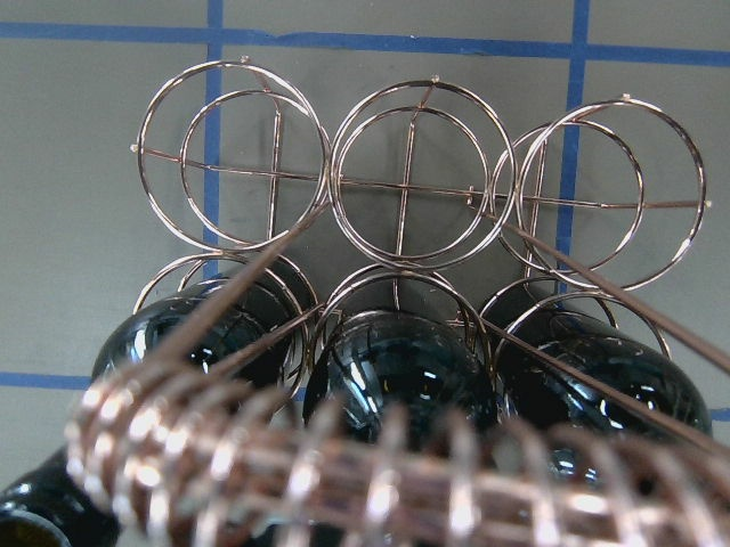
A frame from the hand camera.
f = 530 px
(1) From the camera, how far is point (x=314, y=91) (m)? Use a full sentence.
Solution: The distance between the camera and point (x=314, y=91) comes out to 0.344 meters.
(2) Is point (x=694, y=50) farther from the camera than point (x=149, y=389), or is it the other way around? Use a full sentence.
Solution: Comparing how far point (x=694, y=50) and point (x=149, y=389) are from the camera, the farther is point (x=694, y=50).
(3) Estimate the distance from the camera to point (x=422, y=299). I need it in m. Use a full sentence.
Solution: The distance from the camera to point (x=422, y=299) is 0.358 meters.
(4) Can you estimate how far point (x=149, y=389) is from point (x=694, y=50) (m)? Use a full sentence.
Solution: Going straight from point (x=694, y=50) to point (x=149, y=389) covers 0.376 meters.
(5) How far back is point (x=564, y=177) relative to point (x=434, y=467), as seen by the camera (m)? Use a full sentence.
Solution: The difference in camera distance, point (x=564, y=177) minus point (x=434, y=467), is 0.232 meters.
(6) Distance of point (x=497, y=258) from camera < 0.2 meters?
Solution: No
